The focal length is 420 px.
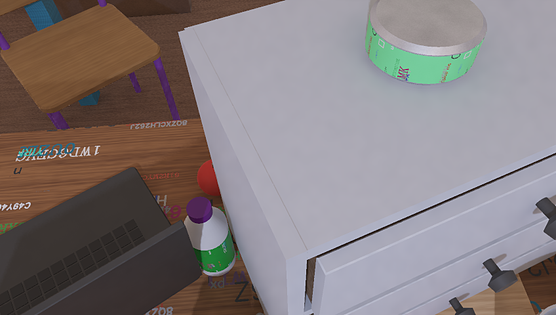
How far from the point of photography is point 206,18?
7.658ft

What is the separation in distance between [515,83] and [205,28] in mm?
253

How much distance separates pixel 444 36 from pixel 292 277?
0.20 m

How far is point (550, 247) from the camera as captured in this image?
20.30 inches

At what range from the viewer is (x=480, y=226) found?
0.31 metres

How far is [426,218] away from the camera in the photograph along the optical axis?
0.26 metres

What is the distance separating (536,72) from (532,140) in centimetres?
7.2

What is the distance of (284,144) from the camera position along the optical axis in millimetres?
284

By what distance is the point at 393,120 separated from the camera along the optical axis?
0.963ft

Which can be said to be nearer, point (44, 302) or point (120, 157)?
point (44, 302)

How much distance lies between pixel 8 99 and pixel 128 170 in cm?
167.6

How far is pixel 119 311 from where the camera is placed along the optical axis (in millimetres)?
491

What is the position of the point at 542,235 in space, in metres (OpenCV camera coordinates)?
(0.277, 0.082, 0.437)

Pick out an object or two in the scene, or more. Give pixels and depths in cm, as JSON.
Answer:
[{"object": "bottle", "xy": [210, 237], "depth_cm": 51.5}, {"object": "can", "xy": [425, 39], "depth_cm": 29.1}]

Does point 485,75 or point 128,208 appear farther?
point 128,208

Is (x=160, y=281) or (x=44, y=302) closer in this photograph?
(x=44, y=302)

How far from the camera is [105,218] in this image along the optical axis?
2.129ft

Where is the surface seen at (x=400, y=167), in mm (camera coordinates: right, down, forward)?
(79, 6, 269)
